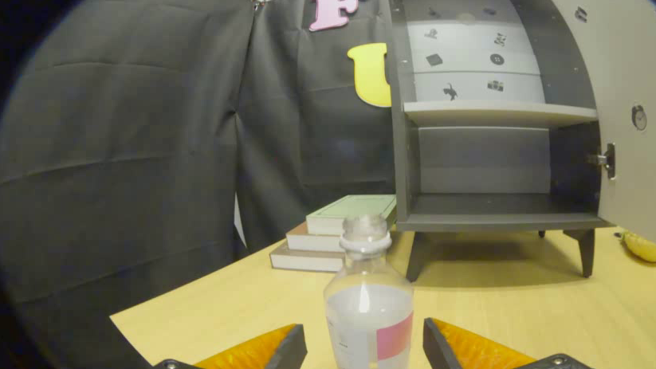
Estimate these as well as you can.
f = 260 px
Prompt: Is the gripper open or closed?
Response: The gripper is open, with its two fingers apart.

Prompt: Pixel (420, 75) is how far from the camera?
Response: roughly 63.8 centimetres

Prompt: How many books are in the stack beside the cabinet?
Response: There are three books in the stack.

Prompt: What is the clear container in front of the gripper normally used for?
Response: Holding liquids

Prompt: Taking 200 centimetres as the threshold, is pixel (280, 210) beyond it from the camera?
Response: no

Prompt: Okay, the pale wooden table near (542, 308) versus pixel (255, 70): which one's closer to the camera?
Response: the pale wooden table near (542, 308)

